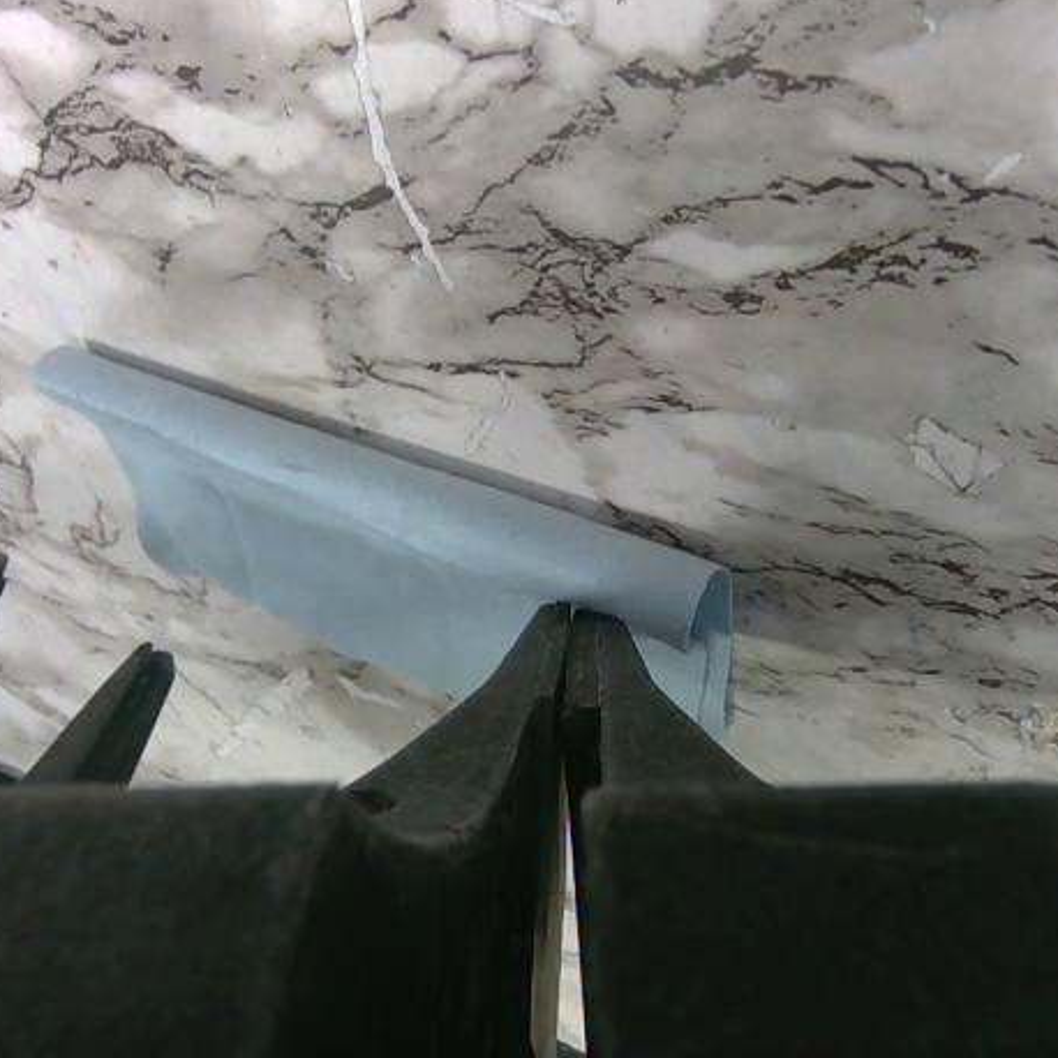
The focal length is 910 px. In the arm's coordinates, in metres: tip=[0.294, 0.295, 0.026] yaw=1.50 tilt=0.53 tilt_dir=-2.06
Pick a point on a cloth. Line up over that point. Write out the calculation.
Cloth: pixel (338, 530)
Where the gripper would land: (602, 582)
Gap right in the image ≈ -0.056 m
Gap up in the image ≈ -0.007 m, ignoring height (the point only appears above the landing spot because of the viewpoint)
Image right, in the arm's axes = (cos(yaw), sin(yaw)) = (cos(1.50), sin(1.50)) = (0.071, 0.997)
Image up, in the arm's axes = (-sin(yaw), cos(yaw)) = (-0.997, 0.071)
Move = gap right · image right + gap up · image up = -0.056 · (0.071, 0.997) + (-0.007) · (-0.997, 0.071) = (0.003, -0.056) m
Target = tip + move = (0.294, 0.295) + (0.003, -0.056) = (0.297, 0.239) m
Distance to move = √(0.003² + (-0.056)²) = 0.056 m
Already lined up (within 0.02 m)? 0.056 ≥ 0.02, so no
